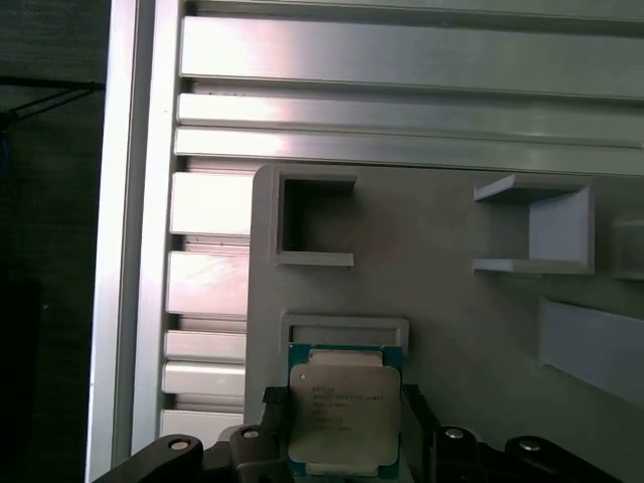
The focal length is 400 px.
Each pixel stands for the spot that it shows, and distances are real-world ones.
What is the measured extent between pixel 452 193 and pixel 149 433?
192 millimetres

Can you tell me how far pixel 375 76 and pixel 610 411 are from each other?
0.658ft

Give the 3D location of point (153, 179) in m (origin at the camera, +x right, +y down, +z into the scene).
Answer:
(-0.084, -0.033, 0.201)

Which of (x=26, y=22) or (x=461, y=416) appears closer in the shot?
(x=461, y=416)

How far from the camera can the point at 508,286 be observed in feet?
0.632

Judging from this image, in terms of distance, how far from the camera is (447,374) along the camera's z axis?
0.192m

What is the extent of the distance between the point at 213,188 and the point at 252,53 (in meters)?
0.071

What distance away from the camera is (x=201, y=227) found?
20.1 cm

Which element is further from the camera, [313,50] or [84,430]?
[84,430]

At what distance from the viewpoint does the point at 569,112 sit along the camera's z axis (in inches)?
7.94

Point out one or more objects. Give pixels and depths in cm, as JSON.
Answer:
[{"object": "cpu", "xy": [344, 424], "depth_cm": 15.1}, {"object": "grey fixture plate", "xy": [454, 331], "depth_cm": 19.2}]

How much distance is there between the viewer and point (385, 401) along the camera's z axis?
0.497 ft

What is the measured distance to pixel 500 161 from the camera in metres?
0.200

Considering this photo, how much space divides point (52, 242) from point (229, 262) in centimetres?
108.3

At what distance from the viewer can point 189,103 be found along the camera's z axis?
202 millimetres

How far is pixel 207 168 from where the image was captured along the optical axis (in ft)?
0.670

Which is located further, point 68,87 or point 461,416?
point 68,87

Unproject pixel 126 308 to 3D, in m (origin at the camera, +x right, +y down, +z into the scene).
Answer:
(-0.098, 0.032, 0.201)
